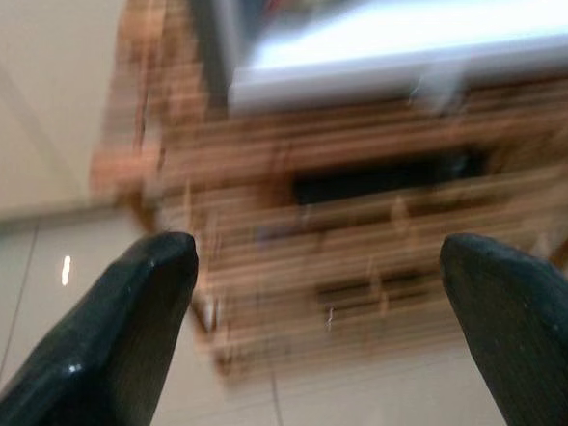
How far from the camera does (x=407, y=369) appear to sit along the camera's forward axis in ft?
2.730

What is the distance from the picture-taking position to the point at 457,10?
14.14 inches

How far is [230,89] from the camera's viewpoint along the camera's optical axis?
323mm

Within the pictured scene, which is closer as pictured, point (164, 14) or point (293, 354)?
point (164, 14)

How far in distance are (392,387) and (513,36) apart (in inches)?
27.90

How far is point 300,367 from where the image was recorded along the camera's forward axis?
33.12 inches

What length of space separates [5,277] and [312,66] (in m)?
0.966

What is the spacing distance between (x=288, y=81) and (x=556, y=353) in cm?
29.6

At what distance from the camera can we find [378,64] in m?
0.330

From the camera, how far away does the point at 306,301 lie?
0.741m

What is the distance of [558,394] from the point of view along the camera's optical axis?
2.41 inches

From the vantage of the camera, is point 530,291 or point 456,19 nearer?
point 530,291

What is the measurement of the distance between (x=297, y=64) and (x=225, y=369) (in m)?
0.703

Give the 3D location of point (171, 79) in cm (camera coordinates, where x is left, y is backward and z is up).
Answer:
(11.1, -38.7, 13.1)

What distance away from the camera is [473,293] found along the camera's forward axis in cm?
8.7

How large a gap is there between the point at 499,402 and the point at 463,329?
18 mm

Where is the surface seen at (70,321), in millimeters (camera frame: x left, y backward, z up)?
(34, -63, -17)

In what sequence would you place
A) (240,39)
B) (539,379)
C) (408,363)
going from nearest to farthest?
(539,379) → (240,39) → (408,363)

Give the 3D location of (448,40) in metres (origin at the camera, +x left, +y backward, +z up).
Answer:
(-0.141, -0.332, 0.147)

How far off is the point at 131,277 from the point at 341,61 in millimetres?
297

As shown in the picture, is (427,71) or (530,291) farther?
(427,71)

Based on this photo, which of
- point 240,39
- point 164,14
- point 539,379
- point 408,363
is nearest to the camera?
point 539,379

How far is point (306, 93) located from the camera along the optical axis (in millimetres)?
333
